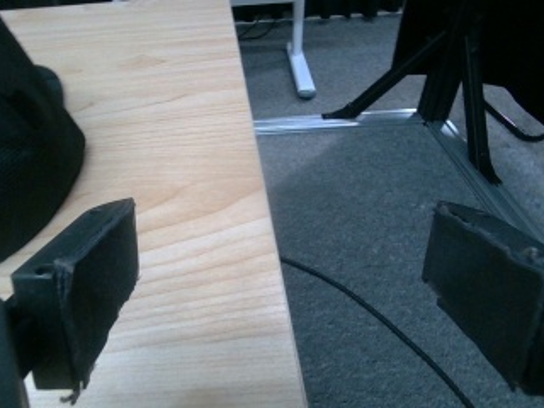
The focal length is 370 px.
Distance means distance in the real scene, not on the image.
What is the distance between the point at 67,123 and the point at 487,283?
19.3 cm

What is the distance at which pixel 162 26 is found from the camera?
0.35 m

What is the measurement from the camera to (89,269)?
68 mm

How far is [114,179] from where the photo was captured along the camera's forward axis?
0.19 m

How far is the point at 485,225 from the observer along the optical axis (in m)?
0.08

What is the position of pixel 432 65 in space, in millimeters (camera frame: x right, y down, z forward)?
(499, -433, 1189)

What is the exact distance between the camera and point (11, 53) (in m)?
0.15

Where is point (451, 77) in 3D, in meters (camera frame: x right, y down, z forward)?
(0.546, -0.388, 1.169)

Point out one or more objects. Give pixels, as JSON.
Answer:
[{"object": "cable", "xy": [381, 320]}]

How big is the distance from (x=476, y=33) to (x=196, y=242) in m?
1.17

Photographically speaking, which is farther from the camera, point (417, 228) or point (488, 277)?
point (417, 228)

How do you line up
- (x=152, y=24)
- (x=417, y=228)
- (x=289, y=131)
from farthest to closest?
1. (x=289, y=131)
2. (x=417, y=228)
3. (x=152, y=24)

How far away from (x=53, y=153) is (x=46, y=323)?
5.10 inches

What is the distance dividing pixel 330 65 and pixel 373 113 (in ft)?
1.44

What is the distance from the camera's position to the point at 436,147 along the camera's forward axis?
1204 mm

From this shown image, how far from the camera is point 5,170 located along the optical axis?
0.14 meters

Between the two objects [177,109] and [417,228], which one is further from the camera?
[417,228]

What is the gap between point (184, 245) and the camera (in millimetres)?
157
